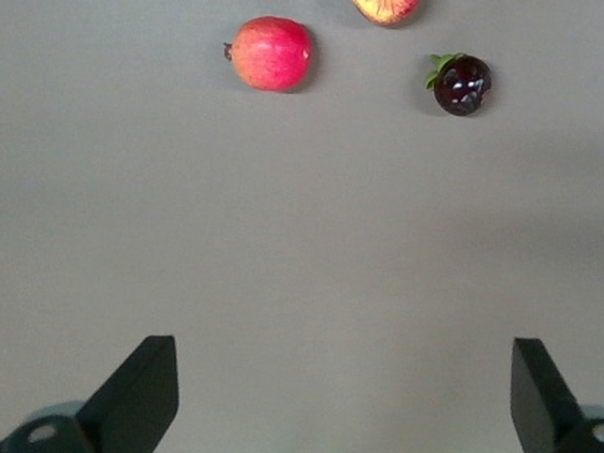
Prompt: A box must be placed so both the small dark red fruit @ (461,79) and the small round red fruit @ (269,52) are to its right in the image. Which one should it sit just beside, the small round red fruit @ (269,52) or the small dark red fruit @ (461,79)?
Response: the small round red fruit

Prompt: If a person looks straight into the lens, is the small round red fruit @ (269,52) on their right side relative to the small dark red fruit @ (461,79)?
Response: yes

